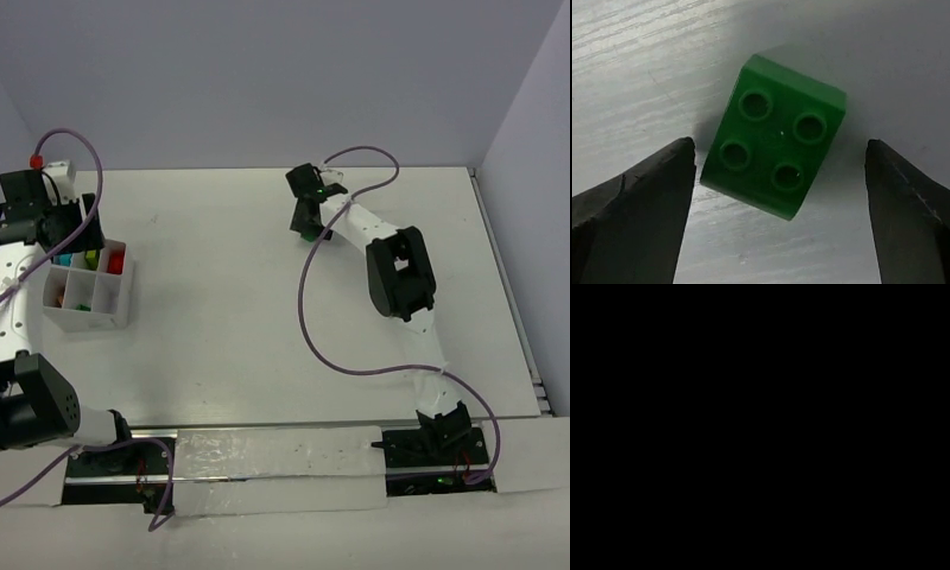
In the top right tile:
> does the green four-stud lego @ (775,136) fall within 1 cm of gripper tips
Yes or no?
No
